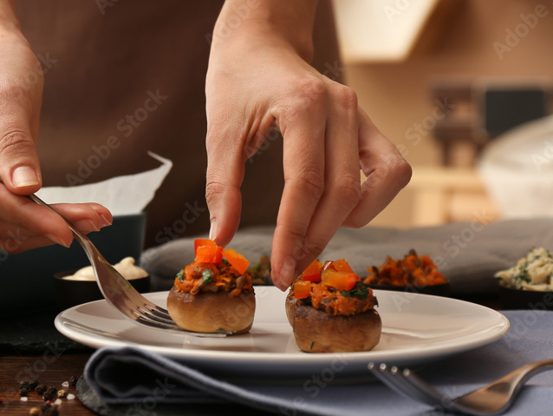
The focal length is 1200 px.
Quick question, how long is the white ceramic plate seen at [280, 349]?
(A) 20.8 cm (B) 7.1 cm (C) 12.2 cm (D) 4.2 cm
(A)
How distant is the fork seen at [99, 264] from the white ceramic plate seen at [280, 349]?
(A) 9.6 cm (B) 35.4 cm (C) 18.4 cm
(A)
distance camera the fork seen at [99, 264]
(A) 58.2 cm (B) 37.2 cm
(A)
